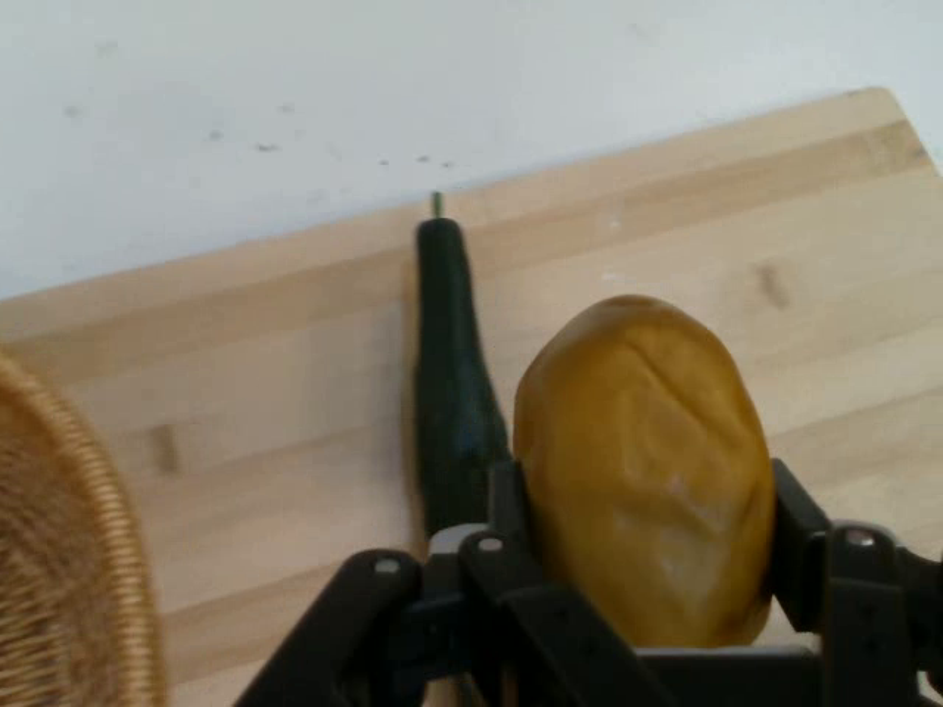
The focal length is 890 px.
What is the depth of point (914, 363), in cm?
35.7
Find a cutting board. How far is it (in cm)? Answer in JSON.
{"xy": [296, 429], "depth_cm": 34.1}
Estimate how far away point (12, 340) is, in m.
0.355
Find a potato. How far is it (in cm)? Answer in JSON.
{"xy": [644, 464], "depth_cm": 15.4}
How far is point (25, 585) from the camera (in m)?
0.298
